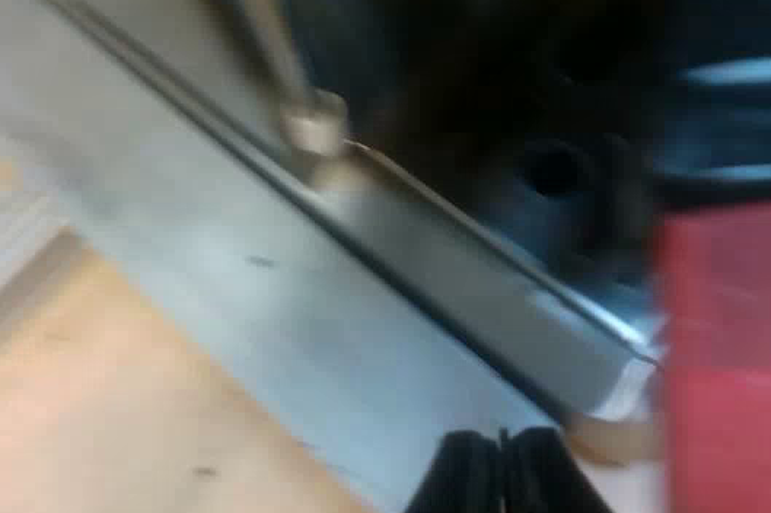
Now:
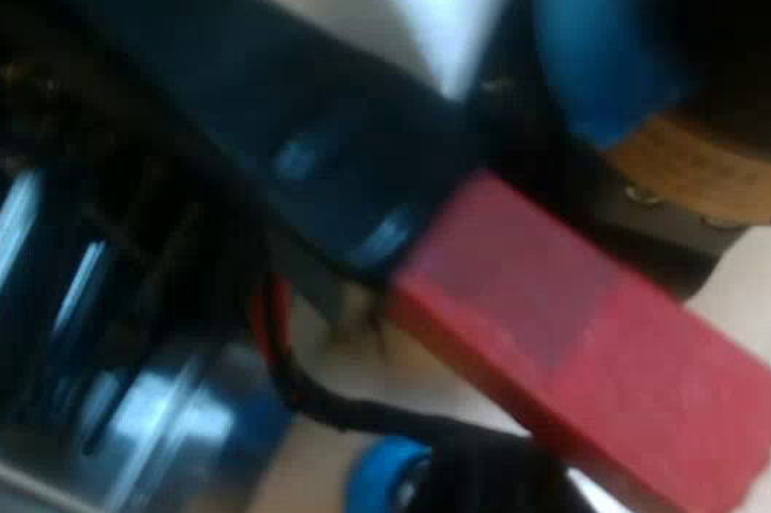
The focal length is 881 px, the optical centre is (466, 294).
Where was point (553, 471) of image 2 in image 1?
on the gripper
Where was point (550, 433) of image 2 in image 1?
on the gripper
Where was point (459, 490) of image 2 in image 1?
on the gripper
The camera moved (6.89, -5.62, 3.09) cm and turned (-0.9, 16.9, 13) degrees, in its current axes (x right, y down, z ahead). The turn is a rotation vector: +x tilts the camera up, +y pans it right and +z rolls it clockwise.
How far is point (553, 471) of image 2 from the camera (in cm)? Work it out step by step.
Same point in image 1: it moves with the camera, so can't triangulate
Depth by eye ≈ 10.2 cm
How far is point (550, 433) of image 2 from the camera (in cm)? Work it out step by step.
Same point in image 1: it moves with the camera, so can't triangulate
Depth by eye ≈ 10.6 cm
